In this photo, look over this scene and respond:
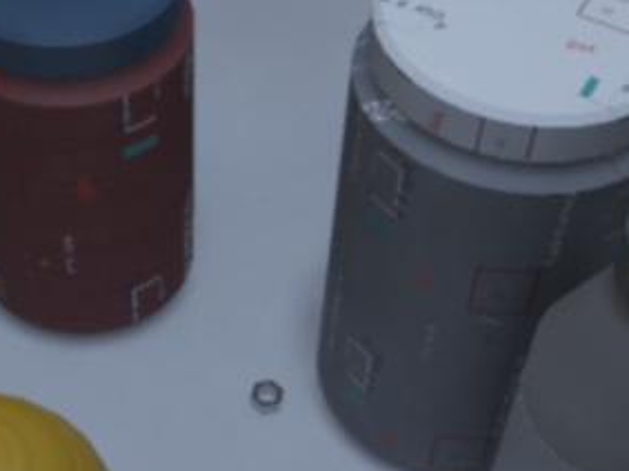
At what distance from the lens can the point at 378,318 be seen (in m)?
0.384

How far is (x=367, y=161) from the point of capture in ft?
1.164

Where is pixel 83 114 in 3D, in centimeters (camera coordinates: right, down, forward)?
(-6.3, -3.3, 38.0)

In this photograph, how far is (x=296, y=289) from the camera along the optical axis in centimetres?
47.5

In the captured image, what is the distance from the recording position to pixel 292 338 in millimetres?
460

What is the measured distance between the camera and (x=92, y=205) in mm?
406

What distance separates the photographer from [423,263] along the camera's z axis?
359mm

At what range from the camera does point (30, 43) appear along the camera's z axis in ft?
1.198

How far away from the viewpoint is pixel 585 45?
33.9 centimetres

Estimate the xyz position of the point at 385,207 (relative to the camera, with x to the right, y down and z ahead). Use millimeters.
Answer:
(18, -7, 356)

